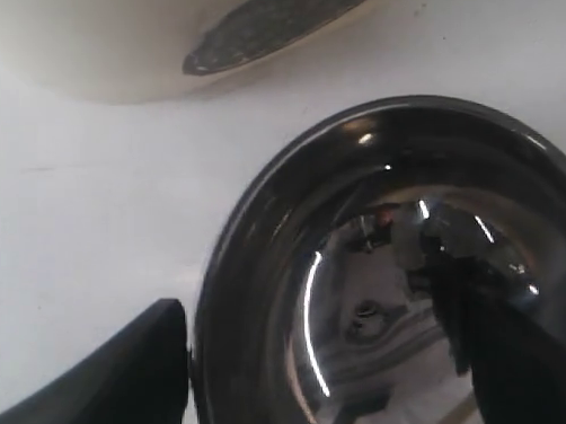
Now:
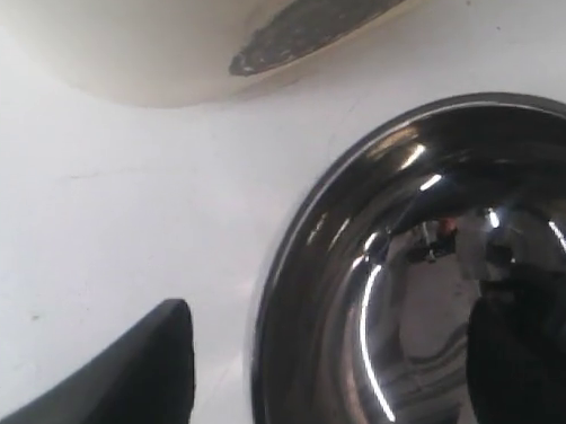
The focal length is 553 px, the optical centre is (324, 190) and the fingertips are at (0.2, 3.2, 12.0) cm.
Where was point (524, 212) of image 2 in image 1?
[452, 206]
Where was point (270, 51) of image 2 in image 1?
[222, 52]
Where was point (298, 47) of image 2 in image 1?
[250, 50]
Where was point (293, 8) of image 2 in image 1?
[239, 12]
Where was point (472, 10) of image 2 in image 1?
[420, 20]
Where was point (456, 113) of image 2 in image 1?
[390, 113]
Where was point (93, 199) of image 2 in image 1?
[53, 191]
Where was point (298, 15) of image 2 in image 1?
[245, 19]
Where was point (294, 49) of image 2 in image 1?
[247, 51]
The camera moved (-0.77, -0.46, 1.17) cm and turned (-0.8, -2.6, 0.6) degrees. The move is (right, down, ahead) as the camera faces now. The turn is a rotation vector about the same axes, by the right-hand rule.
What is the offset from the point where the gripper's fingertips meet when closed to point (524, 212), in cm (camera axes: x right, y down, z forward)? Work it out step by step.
In image 1: (452, 206)
Lens distortion: small
Corrected for the turn = (452, 206) rotated by (0.8, 2.6, -0.6) degrees = (479, 197)
Parallax in x = 479 − 524 = -45 px
Pixels from centre = 479 − 324 = 155 px
Depth = (focal length × move right − pixels from centre × move ahead) ÷ parallax = (553 × (-0.77) − 155 × 1.17) ÷ (-45) = (-425.81 − 181.35) ÷ (-45) = -607.16 ÷ (-45) = 13.5 cm
Right of the camera = (x − centre x) × depth ÷ focal length = (524 − 324) × 13.5 ÷ 553 = 4.9 cm
Down from the camera = (y − centre y) × depth ÷ focal length = (212 − 190) × 13.5 ÷ 553 = 0.5 cm
Offset = (right, down, depth) − fingertips = (4.9, 0.5, 13.5) − (0.2, 3.2, 12.0) = (4.7, -2.7, 1.5) cm
Between the fingers? no
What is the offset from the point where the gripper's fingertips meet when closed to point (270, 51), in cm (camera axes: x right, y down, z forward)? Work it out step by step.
In image 1: (222, 52)
Lens distortion: small
Corrected for the turn = (222, 52) rotated by (0.8, 2.6, -0.6) degrees = (246, 46)
Parallax in x = 246 − 270 = -24 px
Pixels from centre = 246 − 324 = -78 px
Depth = (focal length × move right − pixels from centre × move ahead) ÷ parallax = (553 × (-0.77) − (-78) × 1.17) ÷ (-24) = (-425.81 − (-91.26)) ÷ (-24) = -334.55 ÷ (-24) = 13.9 cm
Right of the camera = (x − centre x) × depth ÷ focal length = (270 − 324) × 13.9 ÷ 553 = -1.4 cm
Down from the camera = (y − centre y) × depth ÷ focal length = (51 − 190) × 13.9 ÷ 553 = -3.5 cm
Offset = (right, down, depth) − fingertips = (-1.4, -3.5, 13.9) − (0.2, 3.2, 12.0) = (-1.6, -6.7, 1.9) cm
Between the fingers? no
